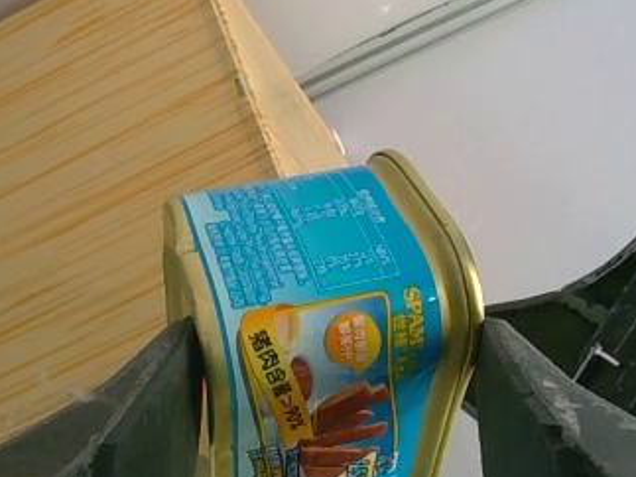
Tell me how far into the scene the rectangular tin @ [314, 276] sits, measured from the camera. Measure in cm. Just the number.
13.9
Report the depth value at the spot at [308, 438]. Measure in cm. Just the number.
14.6
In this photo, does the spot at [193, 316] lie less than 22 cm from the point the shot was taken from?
Yes
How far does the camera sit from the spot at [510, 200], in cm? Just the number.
89.4
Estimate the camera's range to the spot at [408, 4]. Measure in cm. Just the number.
88.8
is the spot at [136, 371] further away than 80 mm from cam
Yes
